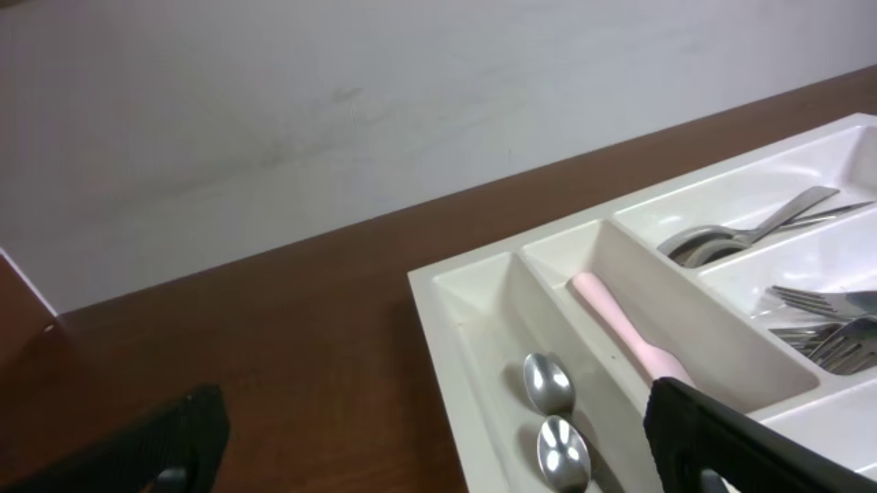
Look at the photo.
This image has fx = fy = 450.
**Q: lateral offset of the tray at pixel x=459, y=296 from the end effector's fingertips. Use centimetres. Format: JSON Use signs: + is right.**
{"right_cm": 1.6}

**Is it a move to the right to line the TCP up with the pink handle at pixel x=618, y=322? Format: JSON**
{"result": true}

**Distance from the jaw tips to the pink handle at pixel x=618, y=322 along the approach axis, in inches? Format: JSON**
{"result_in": 7.7}

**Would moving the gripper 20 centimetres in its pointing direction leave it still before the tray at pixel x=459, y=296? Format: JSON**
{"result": true}

